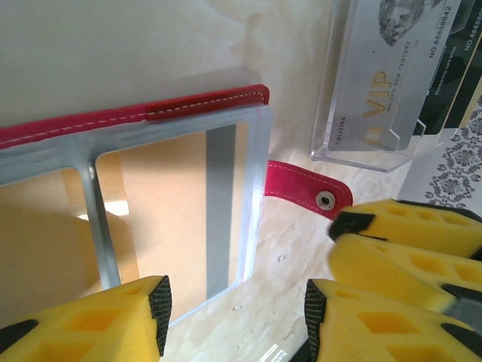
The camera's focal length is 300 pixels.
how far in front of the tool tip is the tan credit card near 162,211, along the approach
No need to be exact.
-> 16 mm
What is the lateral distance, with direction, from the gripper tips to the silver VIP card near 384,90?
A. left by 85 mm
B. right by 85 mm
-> B
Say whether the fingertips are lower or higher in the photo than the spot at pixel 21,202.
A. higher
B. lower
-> B
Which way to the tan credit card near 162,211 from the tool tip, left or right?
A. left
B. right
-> A
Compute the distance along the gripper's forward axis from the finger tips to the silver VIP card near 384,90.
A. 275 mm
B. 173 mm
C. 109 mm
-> C
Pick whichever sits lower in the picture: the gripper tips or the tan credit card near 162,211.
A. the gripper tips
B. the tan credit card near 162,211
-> A
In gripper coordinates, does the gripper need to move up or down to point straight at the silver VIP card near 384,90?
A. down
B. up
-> B
